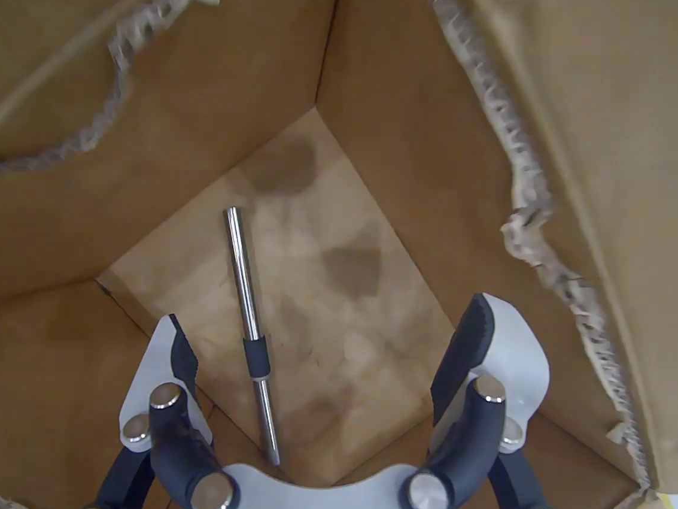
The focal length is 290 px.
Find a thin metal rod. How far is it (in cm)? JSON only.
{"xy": [248, 322], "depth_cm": 23.2}
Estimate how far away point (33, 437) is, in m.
0.12
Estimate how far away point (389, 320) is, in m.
0.26
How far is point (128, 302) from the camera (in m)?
0.22
